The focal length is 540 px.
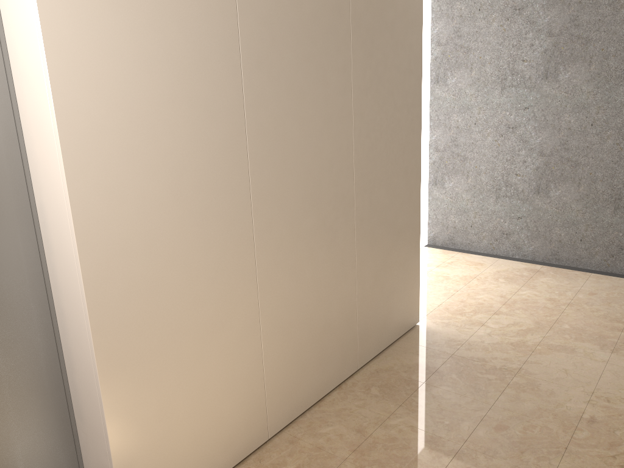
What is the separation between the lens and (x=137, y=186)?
187cm

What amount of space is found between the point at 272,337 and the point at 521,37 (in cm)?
363

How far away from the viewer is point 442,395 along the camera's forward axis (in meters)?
2.97

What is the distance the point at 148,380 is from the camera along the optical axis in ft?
6.62

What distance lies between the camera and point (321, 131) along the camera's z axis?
2.65m

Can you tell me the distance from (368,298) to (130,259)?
1.69 m

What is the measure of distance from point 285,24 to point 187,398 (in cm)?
163

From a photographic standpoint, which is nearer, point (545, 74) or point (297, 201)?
point (297, 201)

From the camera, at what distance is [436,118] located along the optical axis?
209 inches

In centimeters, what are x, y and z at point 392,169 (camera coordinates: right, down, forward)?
(49, -39, 326)

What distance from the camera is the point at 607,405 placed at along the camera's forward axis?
2815mm

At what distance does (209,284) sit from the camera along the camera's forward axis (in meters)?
2.20

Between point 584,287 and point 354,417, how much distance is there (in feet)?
8.43

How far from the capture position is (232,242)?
89.3 inches

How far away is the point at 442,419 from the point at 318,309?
0.84 metres

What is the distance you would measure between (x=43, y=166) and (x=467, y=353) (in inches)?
105

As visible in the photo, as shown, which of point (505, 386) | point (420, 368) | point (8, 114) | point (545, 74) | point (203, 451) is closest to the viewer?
point (8, 114)

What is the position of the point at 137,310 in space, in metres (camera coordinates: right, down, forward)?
(-0.63, 0.27, 1.94)

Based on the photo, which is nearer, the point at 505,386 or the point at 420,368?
the point at 505,386

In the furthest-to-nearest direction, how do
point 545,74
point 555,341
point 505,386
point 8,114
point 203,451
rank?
point 545,74
point 555,341
point 505,386
point 203,451
point 8,114

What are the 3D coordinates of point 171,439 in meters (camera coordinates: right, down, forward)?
(-0.56, 0.81, 2.14)

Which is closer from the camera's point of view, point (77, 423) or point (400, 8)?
point (77, 423)

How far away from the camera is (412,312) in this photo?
374 centimetres
